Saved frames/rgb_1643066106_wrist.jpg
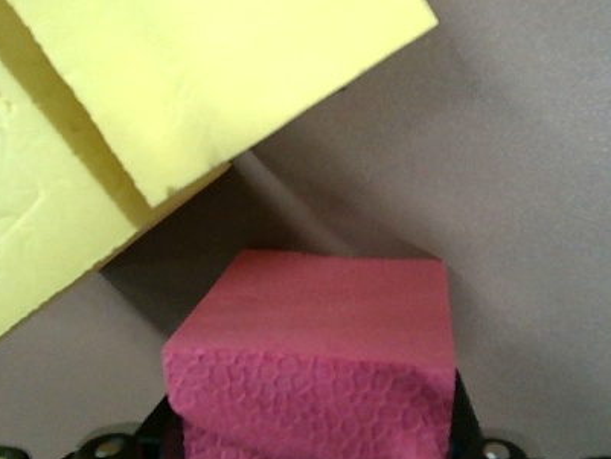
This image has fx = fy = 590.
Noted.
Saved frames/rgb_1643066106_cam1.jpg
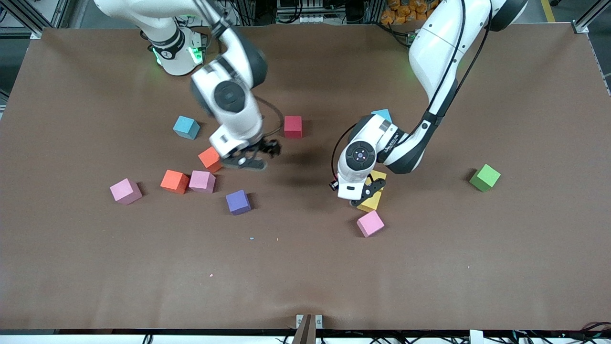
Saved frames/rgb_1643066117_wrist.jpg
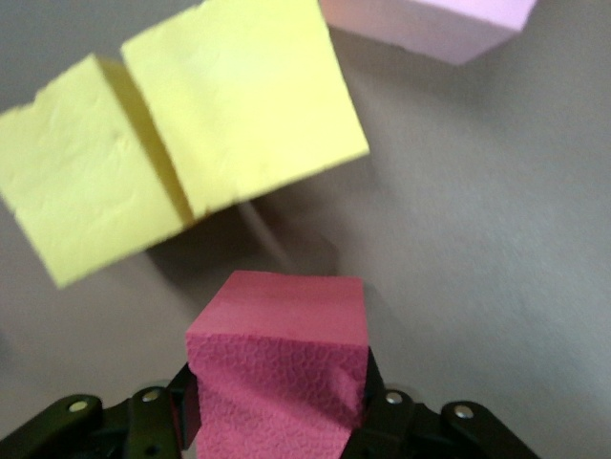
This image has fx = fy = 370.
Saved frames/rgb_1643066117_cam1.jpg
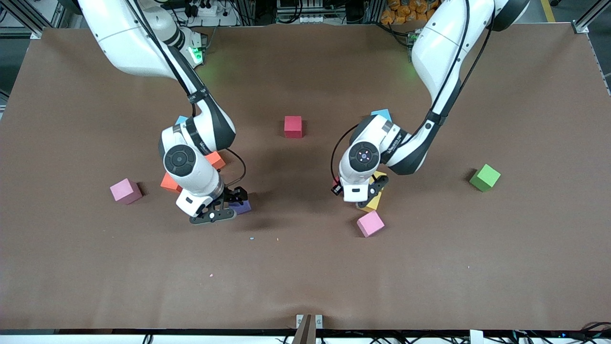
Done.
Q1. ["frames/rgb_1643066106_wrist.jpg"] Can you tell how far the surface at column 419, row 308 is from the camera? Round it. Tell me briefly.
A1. Around 5 inches.

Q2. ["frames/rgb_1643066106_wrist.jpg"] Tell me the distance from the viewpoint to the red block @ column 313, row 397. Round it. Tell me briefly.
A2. Looks like 5 inches.

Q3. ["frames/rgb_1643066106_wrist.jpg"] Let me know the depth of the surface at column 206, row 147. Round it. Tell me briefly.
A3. Around 4 inches.

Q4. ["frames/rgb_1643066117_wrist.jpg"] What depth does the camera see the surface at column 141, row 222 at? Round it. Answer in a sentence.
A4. The camera is 5 inches from the surface at column 141, row 222.

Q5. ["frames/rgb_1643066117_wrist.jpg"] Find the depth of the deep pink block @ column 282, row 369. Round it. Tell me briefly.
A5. Approximately 5 inches.

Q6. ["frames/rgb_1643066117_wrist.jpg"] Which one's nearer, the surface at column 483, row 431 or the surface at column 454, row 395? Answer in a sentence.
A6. The surface at column 483, row 431 sits closer.

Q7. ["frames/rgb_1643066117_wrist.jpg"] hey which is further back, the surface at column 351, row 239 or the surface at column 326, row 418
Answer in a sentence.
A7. The surface at column 351, row 239 lies farther out.

